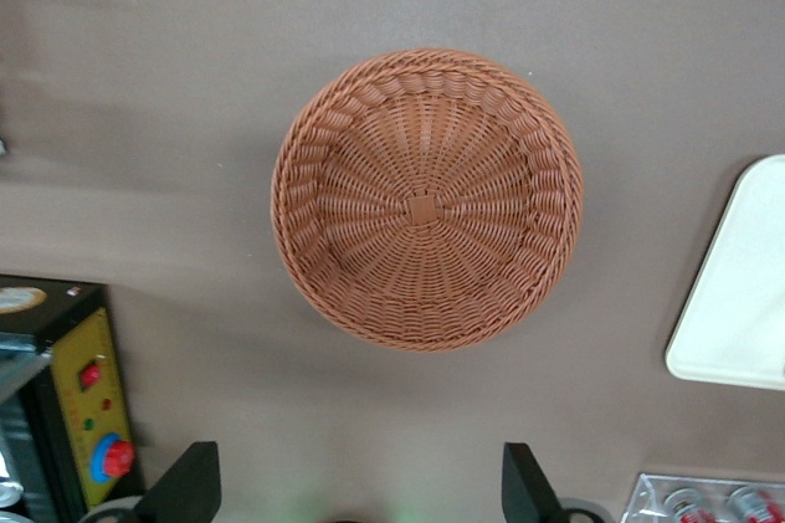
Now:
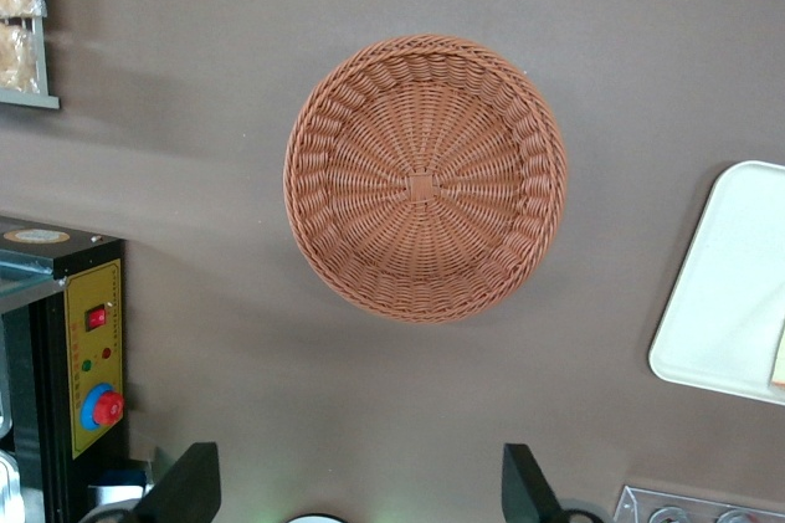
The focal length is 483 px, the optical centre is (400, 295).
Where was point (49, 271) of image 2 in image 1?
[31, 348]
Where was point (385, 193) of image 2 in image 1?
[384, 219]
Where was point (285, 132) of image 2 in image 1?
[265, 158]
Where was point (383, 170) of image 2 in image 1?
[379, 196]
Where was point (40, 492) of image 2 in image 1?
out of view
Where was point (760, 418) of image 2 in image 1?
[775, 402]
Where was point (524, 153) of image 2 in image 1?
[533, 165]
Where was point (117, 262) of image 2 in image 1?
[101, 312]
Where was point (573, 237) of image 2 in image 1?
[586, 246]
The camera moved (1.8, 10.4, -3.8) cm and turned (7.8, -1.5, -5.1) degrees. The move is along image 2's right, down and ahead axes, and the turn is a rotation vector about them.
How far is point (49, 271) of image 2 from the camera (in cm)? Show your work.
Match in image 1: (31, 348)
Lens distortion: small
Without the rotation = (31, 348) rotated by (-7.8, 1.5, 5.1) degrees = (38, 381)
Shift in y = 381 − 271 = 110 px
Pixels from centre = 381 − 295 = 86 px
Depth = (focal length × move down − pixels from centre × move ahead) / shift = (483 × 10.4 − 86 × (-3.8)) / 110 = (5023.2 − (-326.8)) / 110 = 5350 / 110 = 48.6 cm
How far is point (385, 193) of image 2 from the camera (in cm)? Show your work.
Match in image 1: (384, 219)
Lens distortion: small
Without the rotation = (384, 219) rotated by (-7.8, 1.5, 5.1) degrees = (401, 285)
Shift in y = 285 − 193 = 92 px
Pixels from centre = 285 − 295 = -10 px
Depth = (focal length × move down − pixels from centre × move ahead) / shift = (483 × 10.4 − (-10) × (-3.8)) / 92 = (5023.2 − 38) / 92 = 4985.2 / 92 = 54.2 cm
